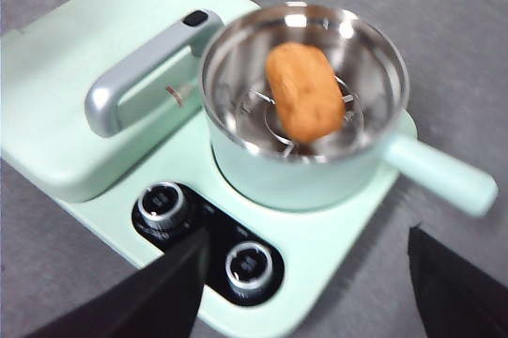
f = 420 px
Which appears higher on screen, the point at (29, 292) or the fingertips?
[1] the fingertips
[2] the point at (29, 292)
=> 1
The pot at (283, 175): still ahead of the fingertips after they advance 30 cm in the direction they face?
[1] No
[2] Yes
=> 1
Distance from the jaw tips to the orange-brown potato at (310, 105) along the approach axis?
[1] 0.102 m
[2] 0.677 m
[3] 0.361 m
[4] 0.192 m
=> 4
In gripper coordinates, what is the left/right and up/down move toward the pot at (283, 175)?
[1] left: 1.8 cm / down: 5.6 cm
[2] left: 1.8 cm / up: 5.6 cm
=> 1
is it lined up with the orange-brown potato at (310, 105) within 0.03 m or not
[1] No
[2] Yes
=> 2
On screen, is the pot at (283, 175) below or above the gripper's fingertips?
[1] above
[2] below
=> 1
